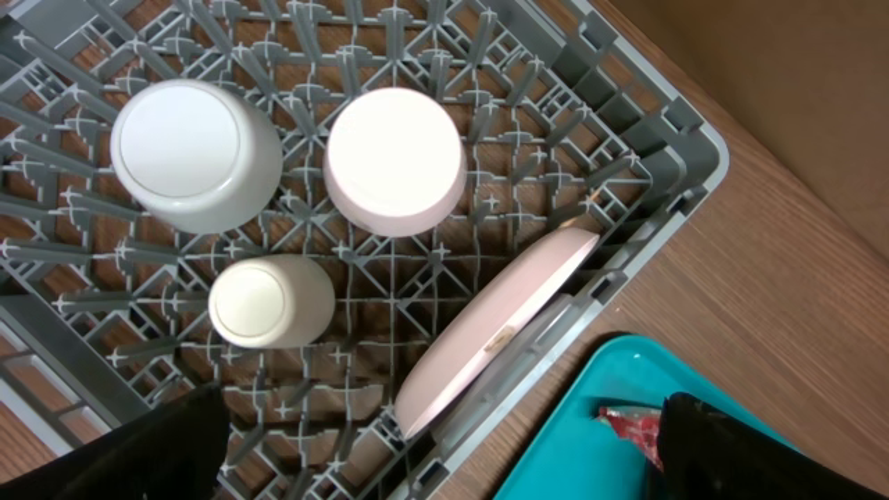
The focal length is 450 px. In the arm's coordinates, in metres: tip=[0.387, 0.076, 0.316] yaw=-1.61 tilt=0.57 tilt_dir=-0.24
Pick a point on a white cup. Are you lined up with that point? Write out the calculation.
White cup: at (196, 143)
Where the gripper would land: (399, 323)
Error right in the image ≈ -0.147 m
Error up in the image ≈ 0.128 m
Image right, in the arm's axes = (cos(yaw), sin(yaw)) = (cos(-1.61), sin(-1.61)) = (-0.039, -0.999)
Image up, in the arm's axes = (-sin(yaw), cos(yaw)) = (0.999, -0.039)
Move = error right · image right + error up · image up = -0.147 · (-0.039, -0.999) + 0.128 · (0.999, -0.039) = (0.134, 0.142) m
Goal = tip + move = (0.387, 0.076) + (0.134, 0.142) = (0.521, 0.218) m
Length of the move = √(0.134² + 0.142²) = 0.195 m
Lined up (within 0.02 m)? 0.195 ≥ 0.02, so no
